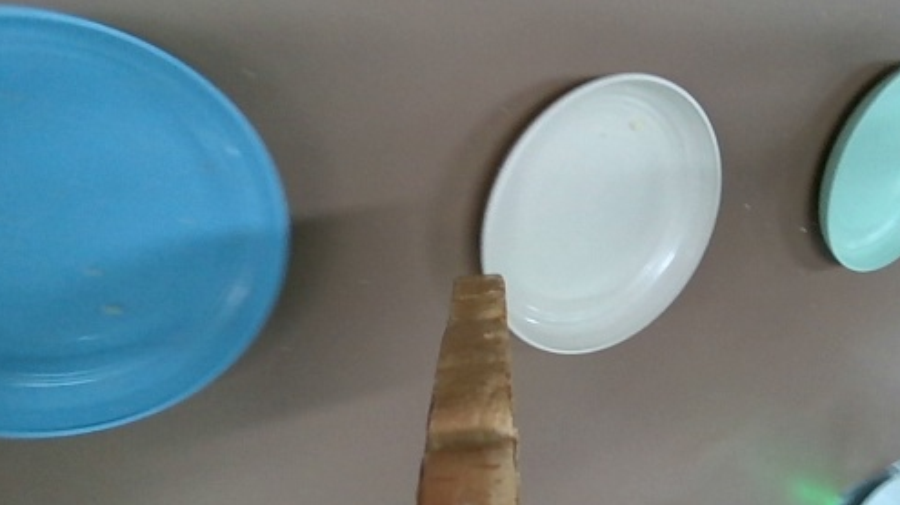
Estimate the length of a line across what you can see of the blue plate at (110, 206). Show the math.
Actual span ≈ 19.5 cm
Opposite edges: (110, 29), (110, 425)
Span in the image = 425 - 29 = 396 px
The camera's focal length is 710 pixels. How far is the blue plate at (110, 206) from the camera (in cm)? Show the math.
Distance from the camera = focal length × actual span / span in the image = 710 × 19.5 / 396 = 35.0 cm
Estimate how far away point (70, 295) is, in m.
0.34
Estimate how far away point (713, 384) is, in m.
0.68
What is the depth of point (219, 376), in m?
0.41
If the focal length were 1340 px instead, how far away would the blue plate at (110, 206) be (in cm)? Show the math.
Distance from the camera = focal length × actual span / span in the image = 1340 × 19.5 / 396 = 66.0 cm
